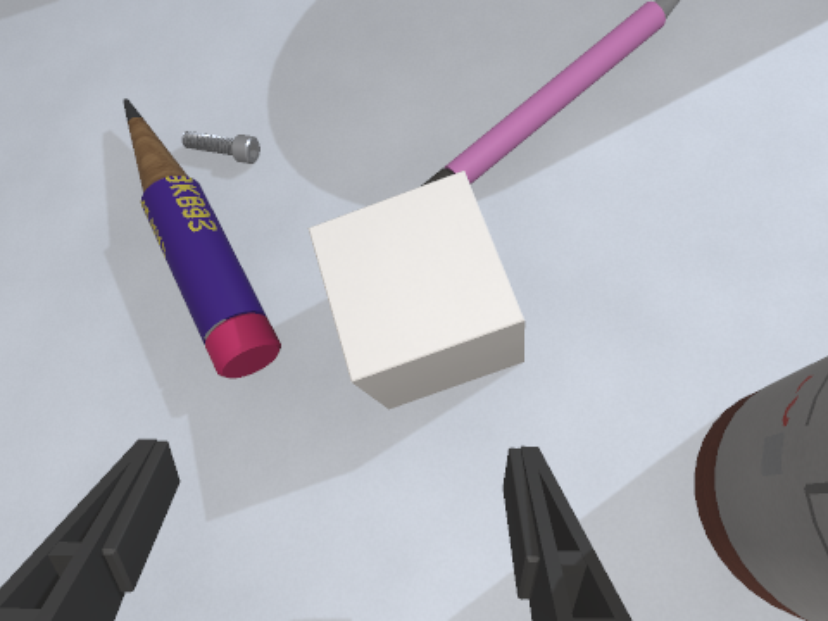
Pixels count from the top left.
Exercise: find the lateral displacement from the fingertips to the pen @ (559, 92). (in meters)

0.049 meters to the right

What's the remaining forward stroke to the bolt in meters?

0.099 meters

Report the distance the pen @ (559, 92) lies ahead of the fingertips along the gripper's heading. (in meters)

0.093 meters

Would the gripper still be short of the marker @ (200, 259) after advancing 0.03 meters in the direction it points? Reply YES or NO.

YES

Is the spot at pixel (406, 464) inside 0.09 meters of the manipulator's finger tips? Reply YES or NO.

YES

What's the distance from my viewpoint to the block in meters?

0.115 meters

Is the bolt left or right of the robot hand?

left

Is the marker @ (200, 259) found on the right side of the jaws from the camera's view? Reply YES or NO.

NO

